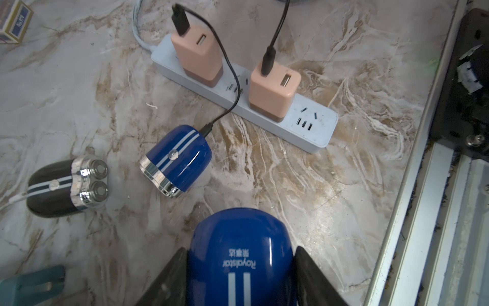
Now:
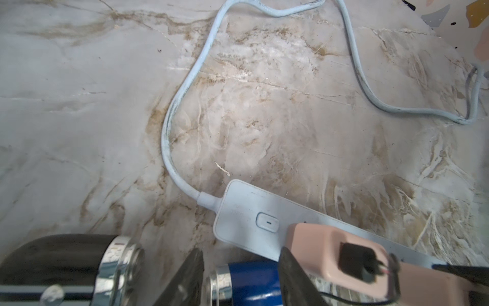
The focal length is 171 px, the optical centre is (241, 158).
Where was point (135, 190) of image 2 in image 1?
[97, 136]
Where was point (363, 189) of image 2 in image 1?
hidden
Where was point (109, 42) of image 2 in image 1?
[60, 53]
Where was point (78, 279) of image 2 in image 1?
[63, 174]
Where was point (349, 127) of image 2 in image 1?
[254, 38]
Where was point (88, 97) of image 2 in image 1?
[57, 92]
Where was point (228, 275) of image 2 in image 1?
[148, 155]
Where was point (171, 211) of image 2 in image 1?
[122, 141]
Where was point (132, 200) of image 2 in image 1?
[97, 142]
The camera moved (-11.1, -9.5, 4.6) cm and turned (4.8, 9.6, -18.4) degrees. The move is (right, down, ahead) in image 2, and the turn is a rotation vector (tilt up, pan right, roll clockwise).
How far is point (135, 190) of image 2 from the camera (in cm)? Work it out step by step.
In image 1: (97, 136)
Lens distortion: small
Corrected for the turn = (97, 136) rotated by (-4.8, -9.6, 18.4) degrees = (59, 92)
Parallax in y = 92 - 190 = -98 px
Pixels from centre = 92 - 158 = -66 px
Depth = (focal length * move down - pixels from centre * move ahead) / parallax = (171 * (-9.5) - (-66) * 4.6) / (-98) = (-1624.5 - (-303.6)) / (-98) = -1320.9 / (-98) = 13.5 cm
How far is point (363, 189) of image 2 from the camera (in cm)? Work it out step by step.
In image 1: hidden, so can't triangulate
Depth ≈ 19.0 cm
